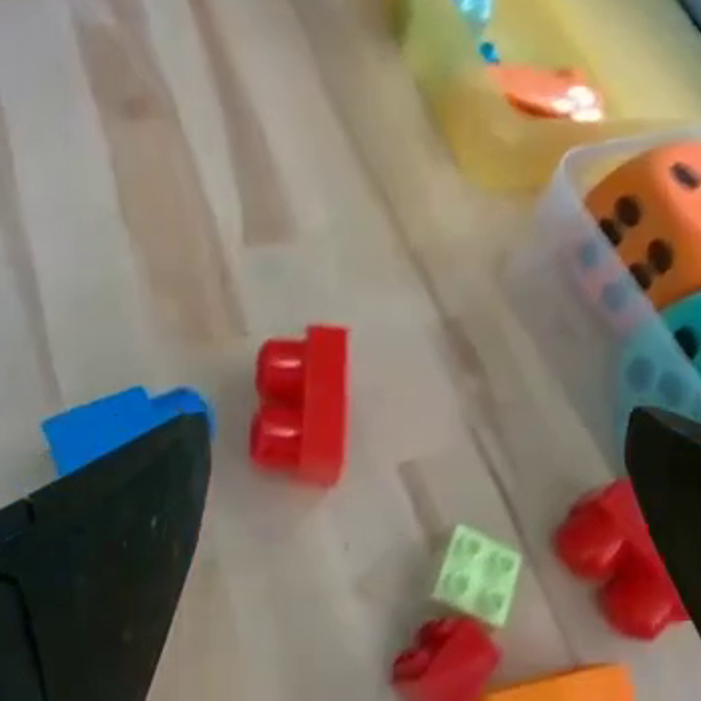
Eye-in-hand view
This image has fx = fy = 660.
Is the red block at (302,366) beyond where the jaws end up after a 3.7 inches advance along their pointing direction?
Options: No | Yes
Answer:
Yes
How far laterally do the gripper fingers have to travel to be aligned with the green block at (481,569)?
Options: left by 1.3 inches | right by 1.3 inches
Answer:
right by 1.3 inches
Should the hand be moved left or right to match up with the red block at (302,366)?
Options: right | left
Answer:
left
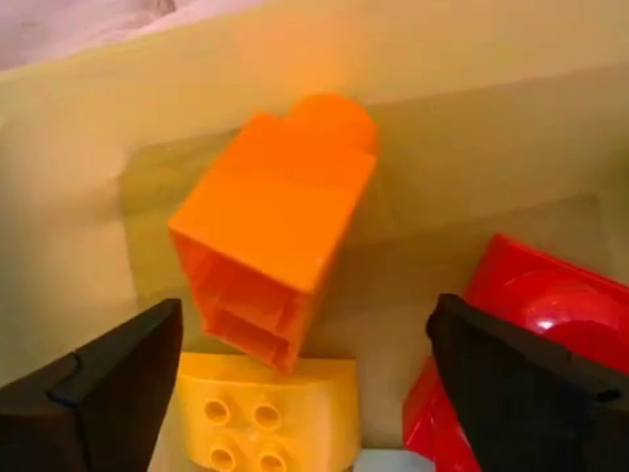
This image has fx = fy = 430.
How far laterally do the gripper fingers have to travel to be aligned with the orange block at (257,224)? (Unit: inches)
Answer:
left by 0.5 inches
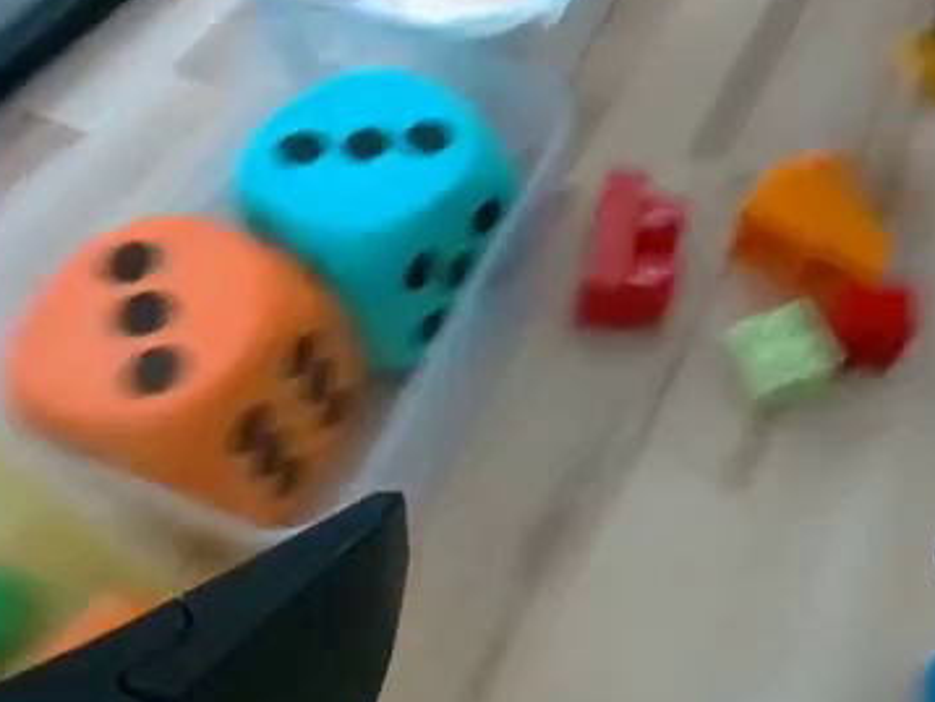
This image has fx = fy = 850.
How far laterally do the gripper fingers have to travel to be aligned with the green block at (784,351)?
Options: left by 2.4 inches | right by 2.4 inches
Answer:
right by 2.4 inches
